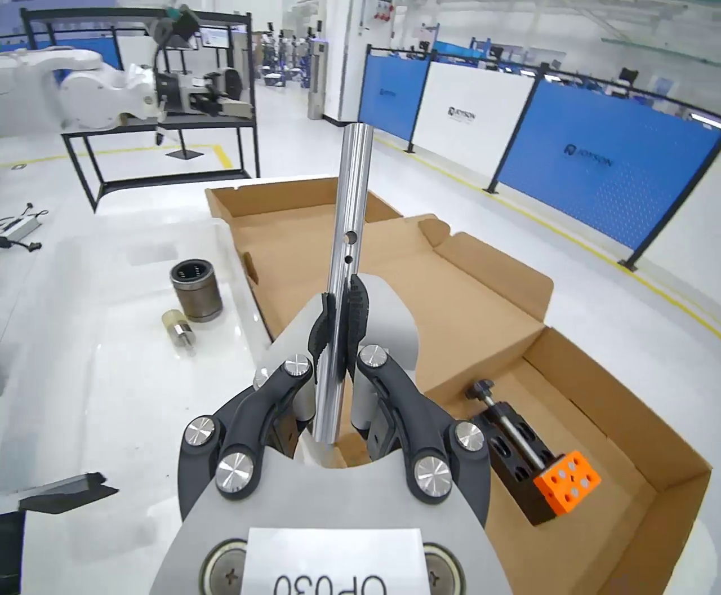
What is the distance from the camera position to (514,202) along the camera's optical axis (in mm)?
2719

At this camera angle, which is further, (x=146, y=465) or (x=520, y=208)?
(x=520, y=208)

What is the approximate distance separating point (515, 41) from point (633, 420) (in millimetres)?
4972

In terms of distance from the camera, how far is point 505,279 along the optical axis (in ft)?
1.244

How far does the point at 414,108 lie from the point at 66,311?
399.0 cm

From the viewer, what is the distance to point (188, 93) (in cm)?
42.6

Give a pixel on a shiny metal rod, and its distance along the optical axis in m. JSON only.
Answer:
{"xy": [350, 215], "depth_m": 0.120}

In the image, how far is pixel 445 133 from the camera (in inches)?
122.36

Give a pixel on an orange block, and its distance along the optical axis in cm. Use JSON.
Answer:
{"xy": [569, 483], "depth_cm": 21.5}

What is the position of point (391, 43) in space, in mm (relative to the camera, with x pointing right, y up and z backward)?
(706, 3774, -3976)

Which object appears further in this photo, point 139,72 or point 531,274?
point 139,72

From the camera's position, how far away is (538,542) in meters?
0.220

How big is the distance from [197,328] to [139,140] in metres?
3.544

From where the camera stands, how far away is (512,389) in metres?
0.330

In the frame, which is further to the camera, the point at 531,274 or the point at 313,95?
the point at 313,95

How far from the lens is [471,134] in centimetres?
285.5

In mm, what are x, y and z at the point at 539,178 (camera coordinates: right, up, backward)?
(1832, 1043, -2465)

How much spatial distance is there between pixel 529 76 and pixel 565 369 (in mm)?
3080

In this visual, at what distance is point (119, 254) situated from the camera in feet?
1.136
